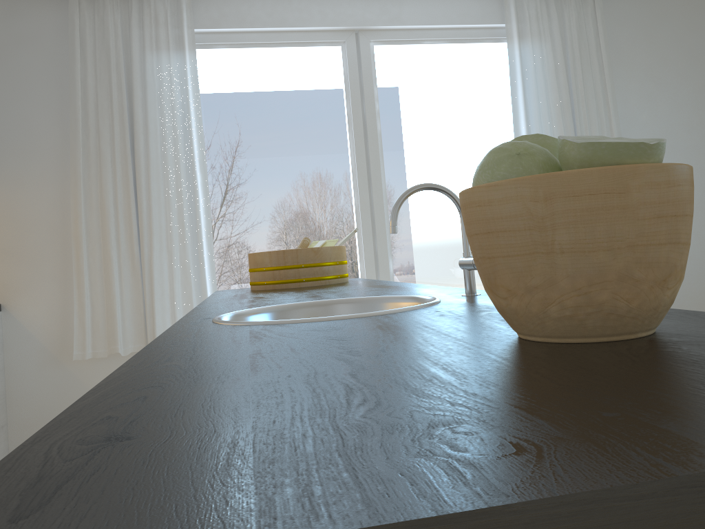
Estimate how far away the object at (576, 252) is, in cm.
57.0
